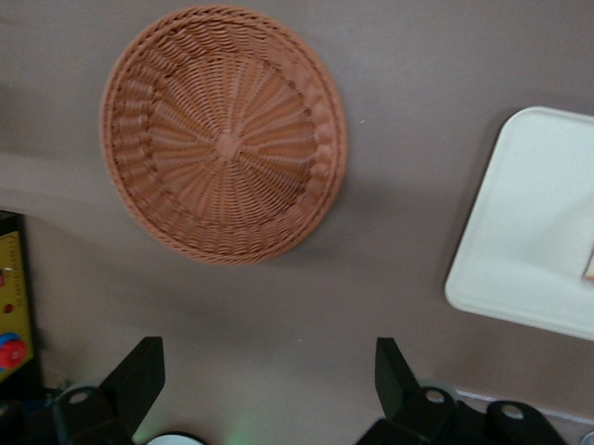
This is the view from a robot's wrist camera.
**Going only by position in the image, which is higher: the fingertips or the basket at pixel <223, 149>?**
The basket at pixel <223, 149> is higher in the image.

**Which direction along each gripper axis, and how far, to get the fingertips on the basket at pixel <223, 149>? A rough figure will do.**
You'd move 8 centimetres left, 10 centimetres up and 31 centimetres forward.

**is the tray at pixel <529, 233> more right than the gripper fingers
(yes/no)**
yes

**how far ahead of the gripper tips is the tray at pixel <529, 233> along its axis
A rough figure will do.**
29 centimetres in the pointing direction.

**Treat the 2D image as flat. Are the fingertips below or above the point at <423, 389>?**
The fingertips appear above the point at <423, 389> in the 2D image.

